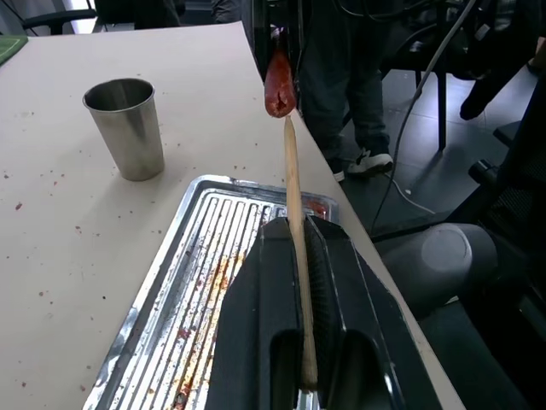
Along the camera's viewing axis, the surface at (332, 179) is 323mm out.
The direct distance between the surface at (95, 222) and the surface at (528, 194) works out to 618mm.
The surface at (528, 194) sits 532mm from the camera.
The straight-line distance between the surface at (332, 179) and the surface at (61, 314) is 244mm.
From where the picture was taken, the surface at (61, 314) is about 229mm away.
